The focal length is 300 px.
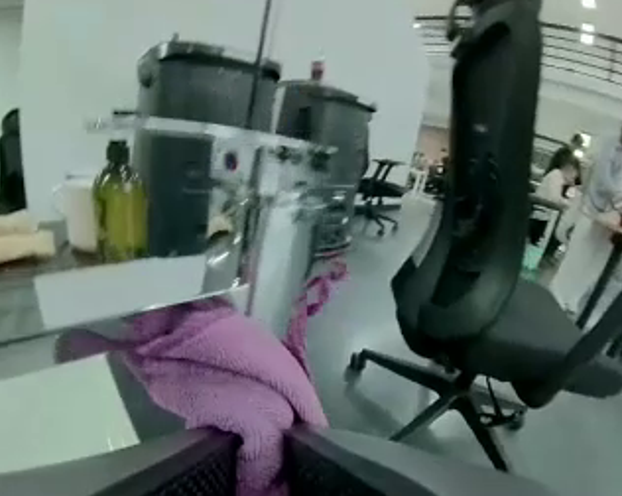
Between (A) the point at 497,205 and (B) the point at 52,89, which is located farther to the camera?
(B) the point at 52,89

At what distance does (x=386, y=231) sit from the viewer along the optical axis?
3.103m

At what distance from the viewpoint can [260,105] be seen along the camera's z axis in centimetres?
121.3

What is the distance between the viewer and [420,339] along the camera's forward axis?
0.643 metres

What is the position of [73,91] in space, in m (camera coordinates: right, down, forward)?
(-0.682, -0.494, 0.677)

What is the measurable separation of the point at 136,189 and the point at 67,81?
0.759 m

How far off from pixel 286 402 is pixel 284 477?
2.9cm

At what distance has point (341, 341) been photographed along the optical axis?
1.203m

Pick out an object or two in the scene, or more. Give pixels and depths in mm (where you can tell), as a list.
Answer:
- purple terry cloth (223, 376)
- black office chair (487, 239): 543 mm
- flat-spouted chrome faucet (264, 247)

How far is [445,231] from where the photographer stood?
2.176 feet

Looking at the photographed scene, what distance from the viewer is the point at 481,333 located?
1.678 feet

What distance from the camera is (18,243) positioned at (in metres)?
0.289

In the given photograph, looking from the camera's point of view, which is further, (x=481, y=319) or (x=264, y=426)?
(x=481, y=319)

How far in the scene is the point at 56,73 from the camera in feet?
2.037

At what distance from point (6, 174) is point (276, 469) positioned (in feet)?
7.378

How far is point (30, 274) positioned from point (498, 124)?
0.733 m

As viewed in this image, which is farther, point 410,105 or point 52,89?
point 410,105

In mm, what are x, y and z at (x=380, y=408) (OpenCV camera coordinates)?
(239, 509, 884)
